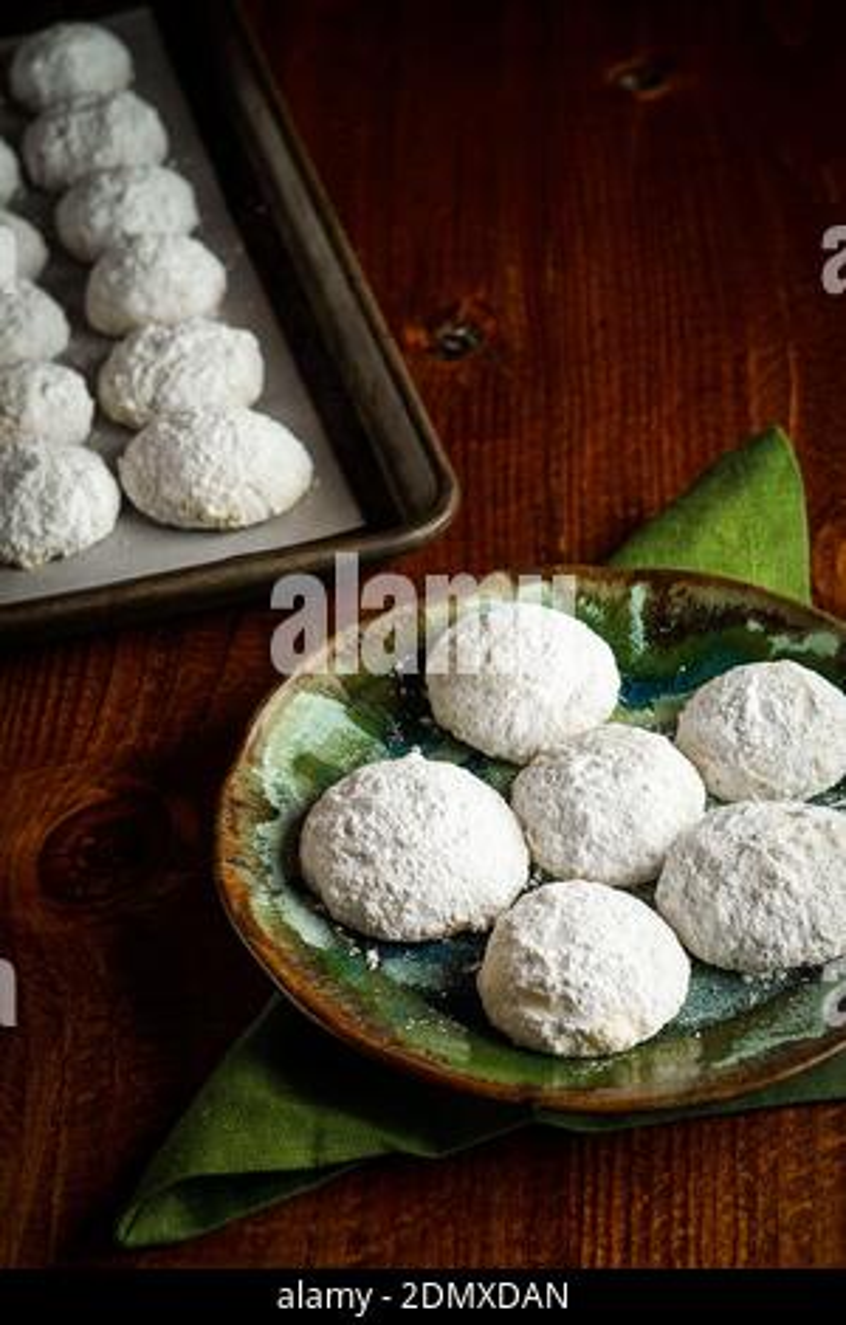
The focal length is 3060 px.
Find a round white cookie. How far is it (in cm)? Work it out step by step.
Position in the image: (413, 849)
Edge pixels: (300, 844), (525, 861)
Apparent size = √((525 - 300)² + (861 - 844)²) = 226 px
Actual size ≈ 4.4 cm
Depth = focal length × actual size / apparent size = 3060 × 4.4 / 226 = 59.6 cm
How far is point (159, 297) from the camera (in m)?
0.76
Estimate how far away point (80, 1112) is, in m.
0.59
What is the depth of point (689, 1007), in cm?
57.8
